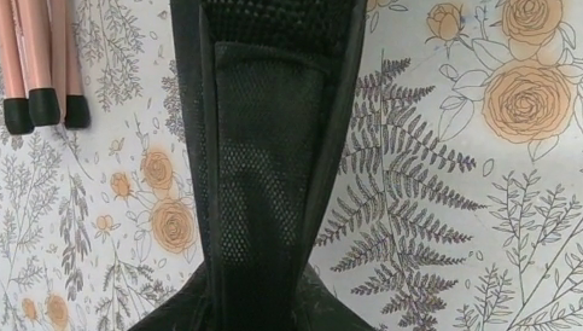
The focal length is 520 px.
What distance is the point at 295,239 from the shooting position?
0.267ft

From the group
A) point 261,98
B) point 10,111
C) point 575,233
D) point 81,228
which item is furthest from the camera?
point 81,228

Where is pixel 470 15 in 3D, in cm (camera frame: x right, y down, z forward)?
(8.9, -7.5, 26.7)

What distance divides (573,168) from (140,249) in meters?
0.287

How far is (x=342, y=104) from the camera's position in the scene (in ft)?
0.280

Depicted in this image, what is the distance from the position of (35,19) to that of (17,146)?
140 mm

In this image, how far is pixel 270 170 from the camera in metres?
0.081

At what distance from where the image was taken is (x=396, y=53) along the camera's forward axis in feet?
0.934

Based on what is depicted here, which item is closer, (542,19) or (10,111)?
(542,19)

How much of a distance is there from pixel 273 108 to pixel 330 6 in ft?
0.057

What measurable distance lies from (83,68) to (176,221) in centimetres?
14.0

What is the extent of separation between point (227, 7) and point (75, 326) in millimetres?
421

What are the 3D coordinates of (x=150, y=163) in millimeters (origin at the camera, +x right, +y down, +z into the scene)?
(-102, -1, 371)

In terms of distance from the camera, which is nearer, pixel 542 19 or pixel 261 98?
pixel 261 98

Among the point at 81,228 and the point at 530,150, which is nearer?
the point at 530,150

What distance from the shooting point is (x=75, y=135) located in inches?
15.89

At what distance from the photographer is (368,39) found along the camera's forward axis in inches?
11.44

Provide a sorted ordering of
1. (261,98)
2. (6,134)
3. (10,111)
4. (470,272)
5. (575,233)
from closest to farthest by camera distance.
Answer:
(261,98) → (575,233) → (470,272) → (10,111) → (6,134)

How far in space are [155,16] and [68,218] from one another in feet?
0.594

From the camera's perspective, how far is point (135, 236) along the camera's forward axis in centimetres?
38.4

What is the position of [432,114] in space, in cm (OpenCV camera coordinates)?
(7.4, -2.7, 27.8)

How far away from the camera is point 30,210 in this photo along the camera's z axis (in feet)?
1.439

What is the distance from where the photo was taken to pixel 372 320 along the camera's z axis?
0.995 ft
